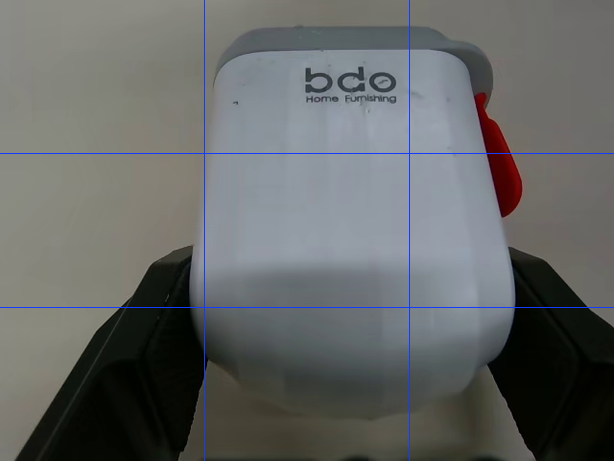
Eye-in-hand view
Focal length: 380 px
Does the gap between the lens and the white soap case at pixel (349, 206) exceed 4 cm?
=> Yes
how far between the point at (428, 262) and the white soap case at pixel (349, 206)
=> Estimated: 1.7 cm.
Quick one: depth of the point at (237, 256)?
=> It's roughly 6.5 cm from the lens.
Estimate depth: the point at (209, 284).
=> It's roughly 6.5 cm from the lens.
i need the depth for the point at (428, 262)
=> About 6.4 cm.
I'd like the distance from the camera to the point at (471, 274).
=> 6.3 cm or so.
